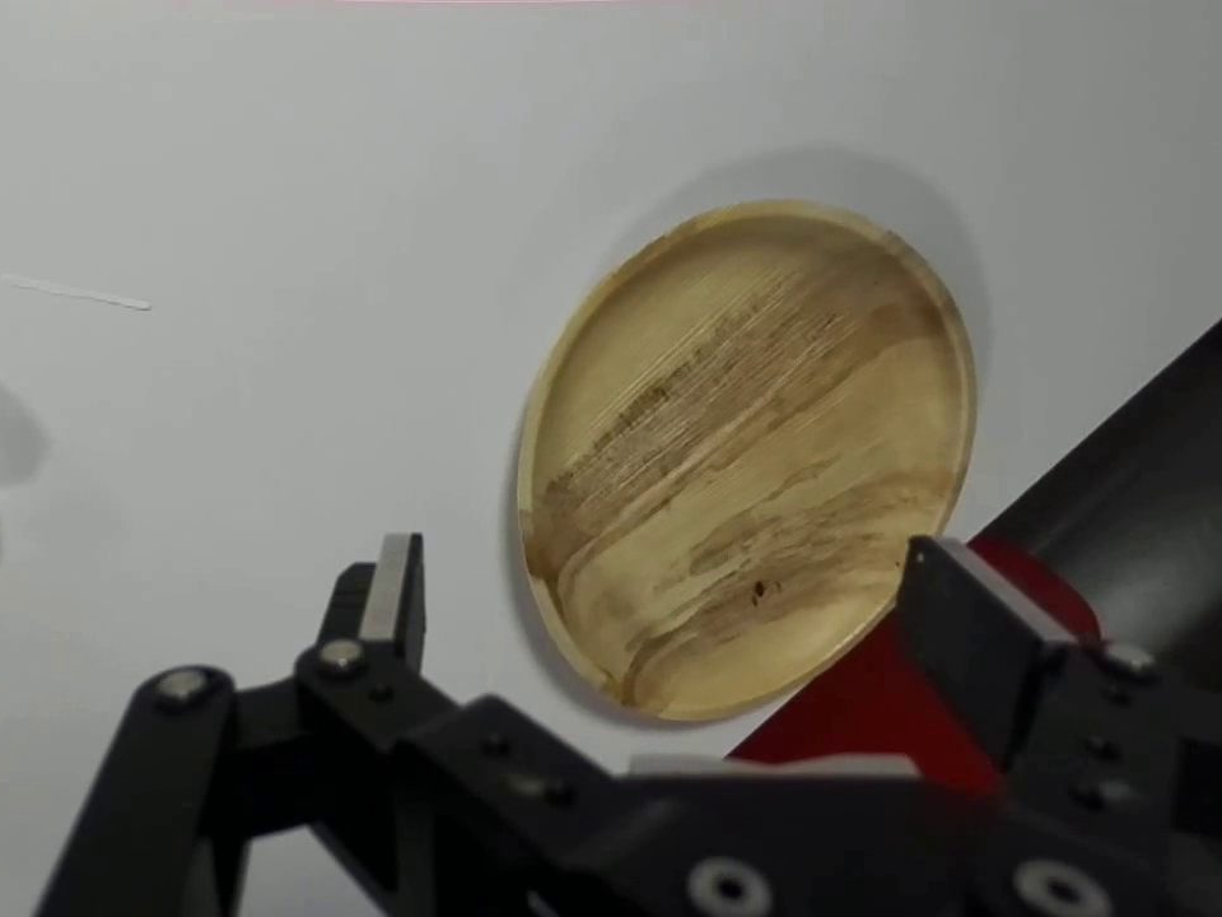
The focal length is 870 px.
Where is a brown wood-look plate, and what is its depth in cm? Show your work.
Position in the image: (749, 431)
Opposite edges: (582, 675), (887, 233)
Apparent size = √((887 − 582)² + (675 − 233)²) = 537 px
Actual size ≈ 26.5 cm
Distance = focal length × actual size / apparent size = 870 × 26.5 / 537 = 42.9 cm
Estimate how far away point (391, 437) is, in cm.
38.1
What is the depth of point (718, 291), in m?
0.413
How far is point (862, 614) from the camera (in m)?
0.502
